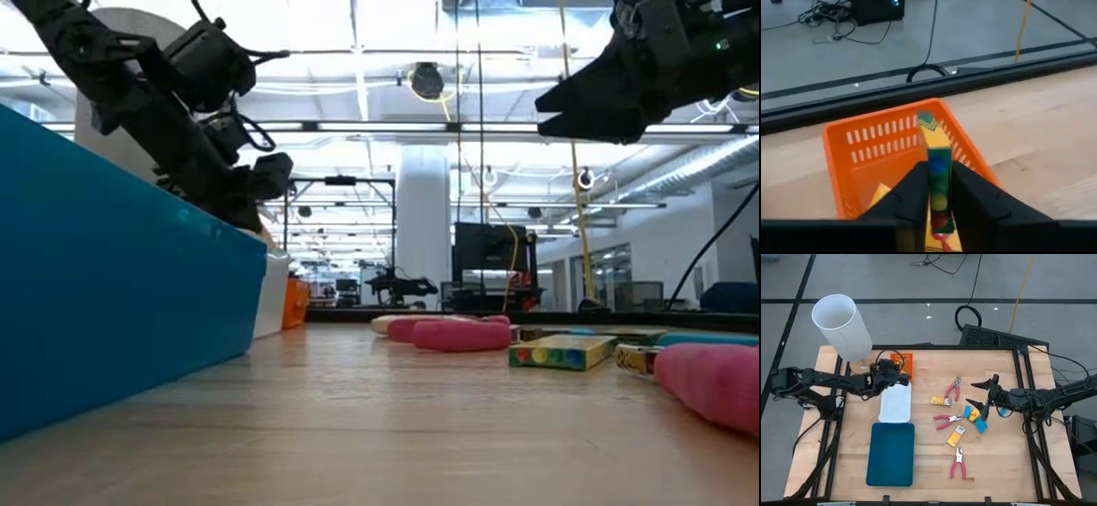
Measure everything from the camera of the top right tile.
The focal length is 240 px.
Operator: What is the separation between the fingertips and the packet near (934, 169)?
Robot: 0.017 m
